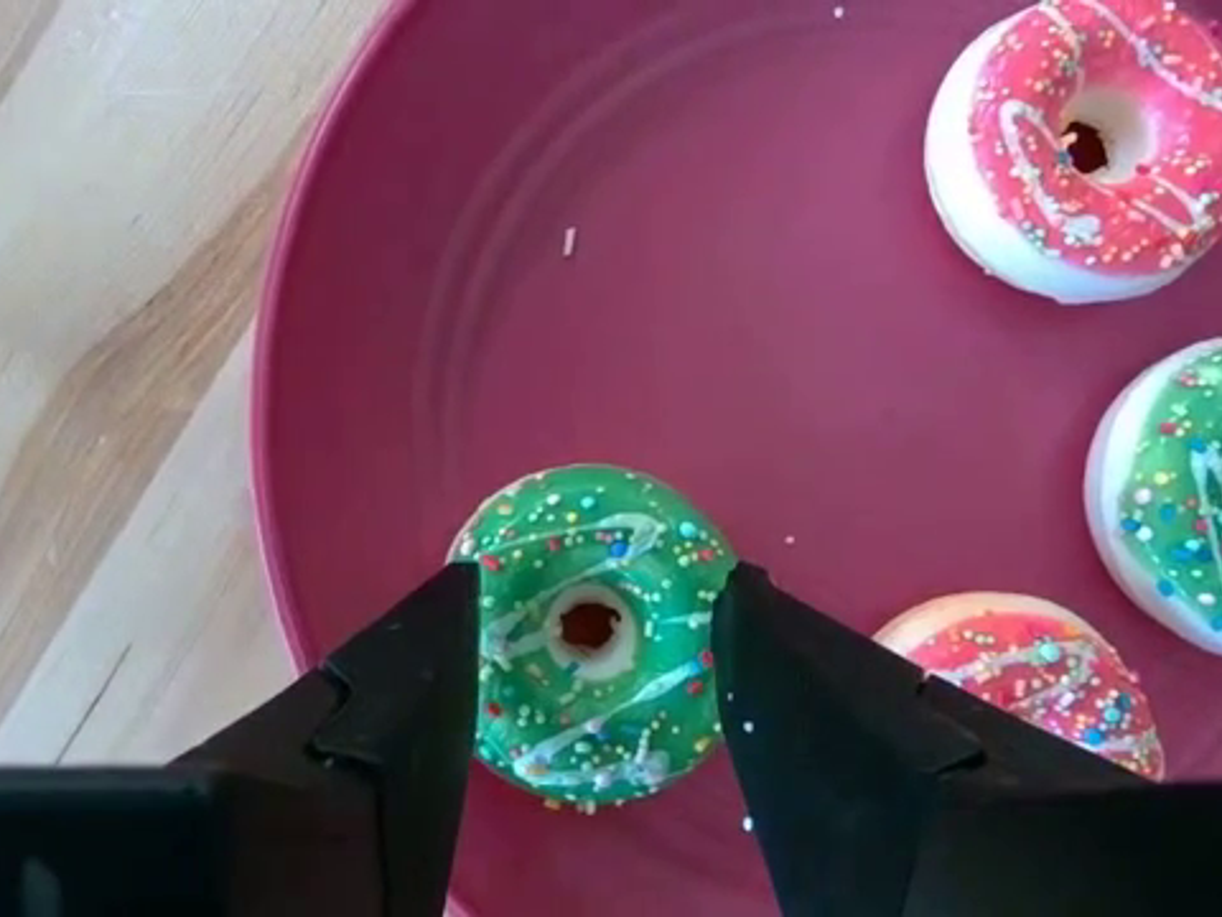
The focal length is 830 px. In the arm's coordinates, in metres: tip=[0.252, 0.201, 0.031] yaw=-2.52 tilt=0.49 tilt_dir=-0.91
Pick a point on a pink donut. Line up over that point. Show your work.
Pink donut: pixel (1093, 131)
Where the gripper would land: (607, 608)
Error right in the image ~ 0.079 m
Error up in the image ~ 0.076 m
Image right, in the arm's axes = (cos(yaw), sin(yaw)) = (cos(-2.52), sin(-2.52)) = (-0.813, -0.582)
Image up, in the arm's axes = (-sin(yaw), cos(yaw)) = (0.582, -0.813)
Move = error right * image right + error up * image up = 0.079 * (-0.813, -0.582) + 0.076 * (0.582, -0.813) = (-0.020, -0.108) m
Goal = tip + move = (0.252, 0.201) + (-0.020, -0.108) = (0.232, 0.093) m
Length of the move = sqrt((-0.020)**2 + (-0.108)**2) = 0.110 m
Lined up to begin with (within 0.02 m)? 0.110 >= 0.02, so no
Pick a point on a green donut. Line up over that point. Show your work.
Green donut: pixel (607, 561)
Where the gripper would land: (607, 608)
Error right in the image ~ 0.000 m
Error up in the image ~ 0.006 m
Image right, in the arm's axes = (cos(yaw), sin(yaw)) = (cos(-2.52), sin(-2.52)) = (-0.813, -0.582)
Image up, in the arm's axes = (-sin(yaw), cos(yaw)) = (0.582, -0.813)
Move = error right * image right + error up * image up = 0.000 * (-0.813, -0.582) + 0.006 * (0.582, -0.813) = (0.003, -0.005) m
Goal = tip + move = (0.252, 0.201) + (0.003, -0.005) = (0.255, 0.196) m
Length of the move = sqrt(0.003**2 + (-0.005)**2) = 0.006 m
Lined up to begin with (within 0.02 m)? 0.006 < 0.02, so yes
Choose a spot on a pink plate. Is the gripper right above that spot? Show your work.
Pink plate: pixel (765, 347)
Where the gripper would land: (607, 608)
Error right in the image ~ 0.027 m
Error up in the image ~ 0.042 m
Image right, in the arm's axes = (cos(yaw), sin(yaw)) = (cos(-2.52), sin(-2.52)) = (-0.813, -0.582)
Image up, in the arm's axes = (-sin(yaw), cos(yaw)) = (0.582, -0.813)
Move = error right * image right + error up * image up = 0.027 * (-0.813, -0.582) + 0.042 * (0.582, -0.813) = (0.002, -0.050) m
Goal = tip + move = (0.252, 0.201) + (0.002, -0.050) = (0.254, 0.151) m
Length of the move = sqrt(0.002**2 + (-0.050)**2) = 0.050 m
Lined up (within 0.02 m)? 0.050 >= 0.02, so no
